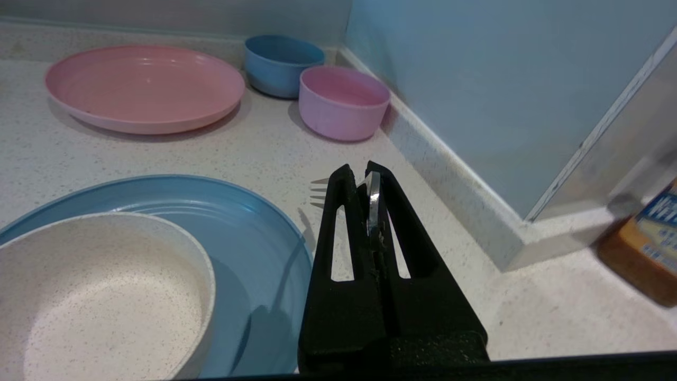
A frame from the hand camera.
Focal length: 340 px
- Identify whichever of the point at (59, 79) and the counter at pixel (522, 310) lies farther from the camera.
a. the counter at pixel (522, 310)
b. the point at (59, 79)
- b. the point at (59, 79)
